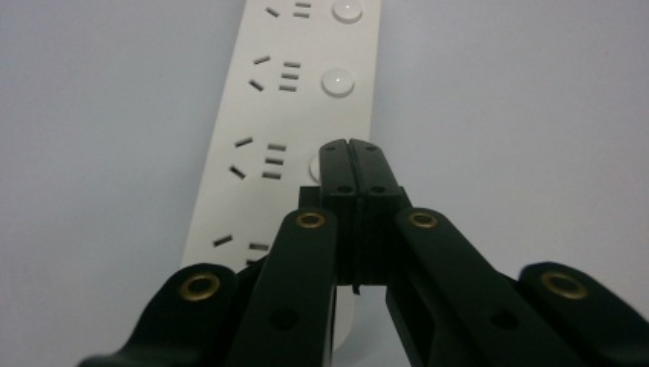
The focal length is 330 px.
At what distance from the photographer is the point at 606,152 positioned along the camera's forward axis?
7.23 inches

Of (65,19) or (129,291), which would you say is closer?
(129,291)

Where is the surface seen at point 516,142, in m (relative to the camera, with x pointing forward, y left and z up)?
(0.183, -0.106, 0.023)

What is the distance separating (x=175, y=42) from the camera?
0.635 feet

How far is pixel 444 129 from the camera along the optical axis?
0.18 m

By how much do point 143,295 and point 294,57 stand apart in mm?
131

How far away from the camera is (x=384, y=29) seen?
0.20 m

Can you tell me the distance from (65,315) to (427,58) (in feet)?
0.75

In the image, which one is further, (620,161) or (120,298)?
(620,161)

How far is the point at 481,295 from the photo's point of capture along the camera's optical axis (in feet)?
0.18

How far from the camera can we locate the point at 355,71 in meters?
0.16

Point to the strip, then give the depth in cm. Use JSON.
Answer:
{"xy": [296, 100], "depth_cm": 15.0}

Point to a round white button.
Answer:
(317, 162)

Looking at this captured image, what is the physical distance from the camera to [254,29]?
0.16 metres

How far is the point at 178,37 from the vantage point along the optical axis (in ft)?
0.64

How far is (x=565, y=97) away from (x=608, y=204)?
0.215 feet

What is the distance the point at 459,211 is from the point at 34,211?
0.21 m

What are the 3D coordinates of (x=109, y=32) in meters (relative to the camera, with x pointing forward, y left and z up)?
(0.194, 0.127, 0.089)
